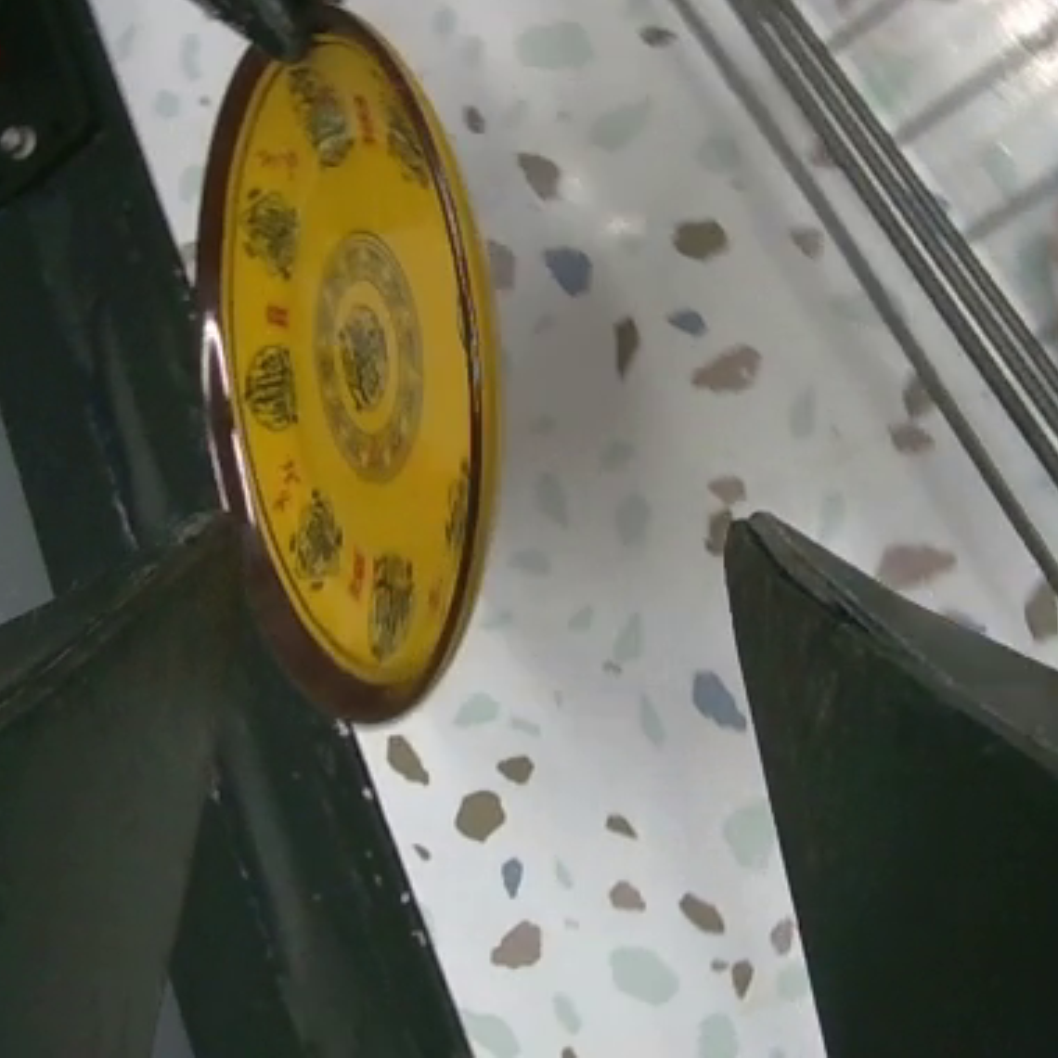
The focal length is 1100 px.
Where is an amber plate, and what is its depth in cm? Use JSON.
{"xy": [341, 271], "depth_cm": 24.2}
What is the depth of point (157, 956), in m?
0.114
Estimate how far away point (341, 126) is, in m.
0.227
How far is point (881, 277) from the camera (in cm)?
29.4
